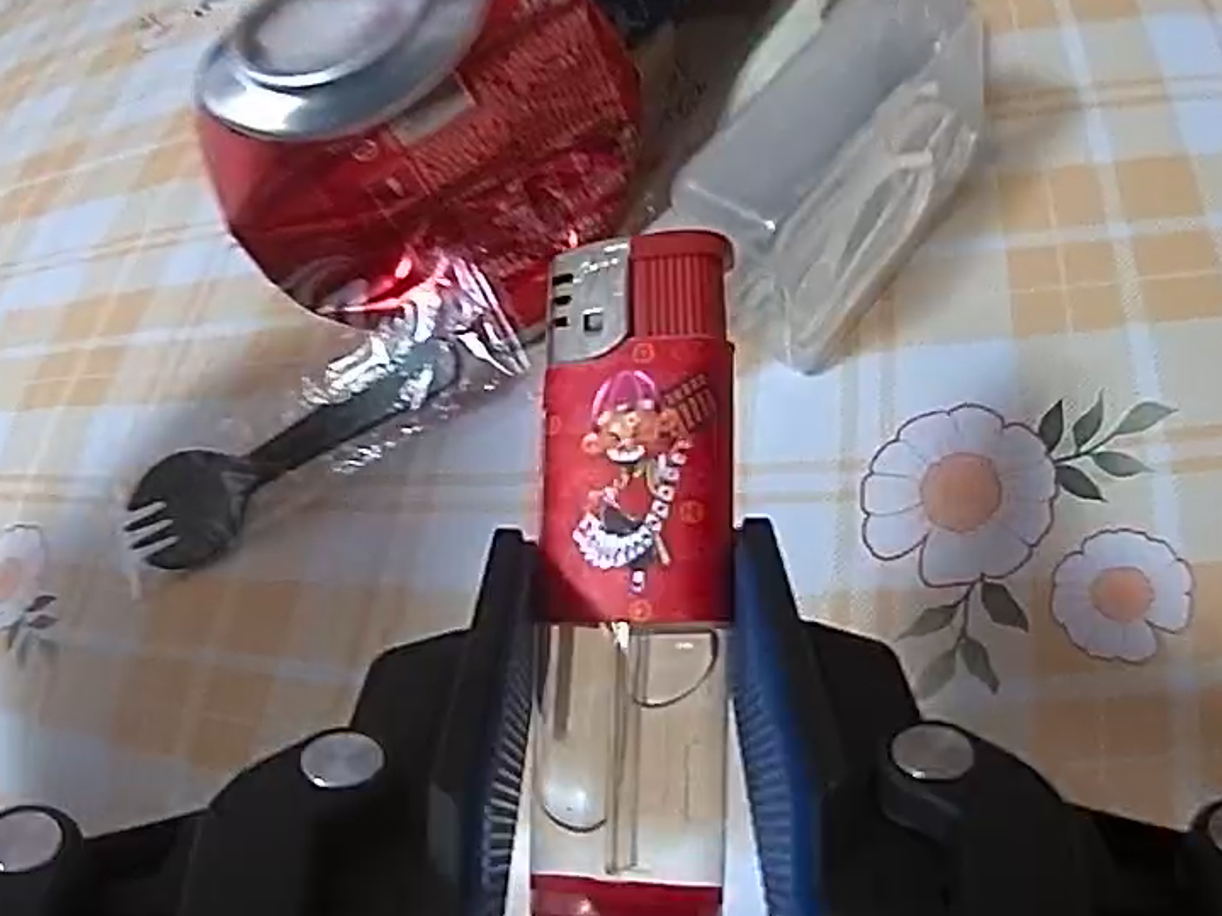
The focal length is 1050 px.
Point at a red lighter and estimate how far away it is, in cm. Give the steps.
Location: (631, 760)
Edge pixels: (542, 582), (729, 587)
Apparent size = √((729 - 542)² + (587 - 582)²) = 187 px
Physical size ≈ 2.1 cm
Distance from the camera = focal length · physical size / apparent size = 1050 · 2.1 / 187 = 11.8 cm
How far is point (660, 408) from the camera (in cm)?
11.8
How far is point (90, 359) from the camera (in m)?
0.324
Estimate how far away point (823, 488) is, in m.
0.207
